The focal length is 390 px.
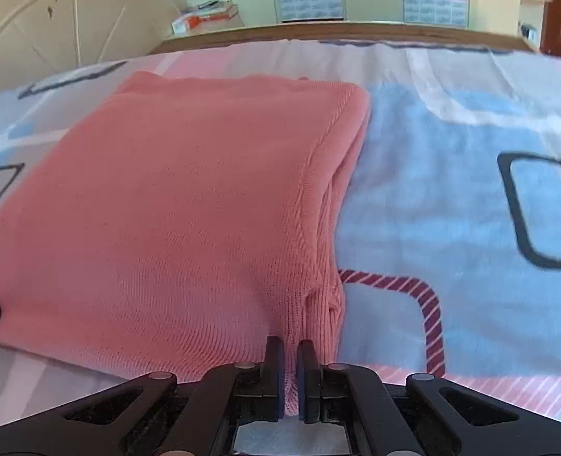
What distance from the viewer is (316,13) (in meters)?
2.078

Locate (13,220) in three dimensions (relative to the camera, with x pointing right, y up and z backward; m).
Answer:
(-0.172, 0.008, -0.205)

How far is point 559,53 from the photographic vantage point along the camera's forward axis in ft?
6.882

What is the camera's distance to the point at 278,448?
11.7 cm

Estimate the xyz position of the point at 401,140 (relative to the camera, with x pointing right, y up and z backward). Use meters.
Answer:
(0.087, 0.064, -0.266)

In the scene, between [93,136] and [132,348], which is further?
[93,136]

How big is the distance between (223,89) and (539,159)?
0.247 m

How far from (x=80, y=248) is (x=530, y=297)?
0.230 m

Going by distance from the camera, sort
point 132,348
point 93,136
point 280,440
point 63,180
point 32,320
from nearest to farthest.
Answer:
point 280,440
point 132,348
point 32,320
point 63,180
point 93,136

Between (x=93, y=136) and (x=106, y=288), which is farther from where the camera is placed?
(x=93, y=136)

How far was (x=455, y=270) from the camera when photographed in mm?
179

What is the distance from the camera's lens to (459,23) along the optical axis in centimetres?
190.2

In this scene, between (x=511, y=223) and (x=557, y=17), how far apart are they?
116.03 inches

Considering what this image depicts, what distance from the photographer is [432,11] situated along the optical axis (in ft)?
6.227

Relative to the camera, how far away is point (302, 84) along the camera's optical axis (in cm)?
28.2

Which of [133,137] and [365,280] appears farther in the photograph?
[133,137]

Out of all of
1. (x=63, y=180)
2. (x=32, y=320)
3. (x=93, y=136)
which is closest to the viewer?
(x=32, y=320)

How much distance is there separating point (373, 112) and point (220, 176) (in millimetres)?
160

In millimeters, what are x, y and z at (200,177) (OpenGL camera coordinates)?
(-43, 28, -205)

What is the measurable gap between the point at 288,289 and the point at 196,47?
6.052 feet

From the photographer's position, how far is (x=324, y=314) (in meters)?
0.144

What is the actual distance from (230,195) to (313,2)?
229.7 centimetres

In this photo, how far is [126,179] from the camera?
21.4cm
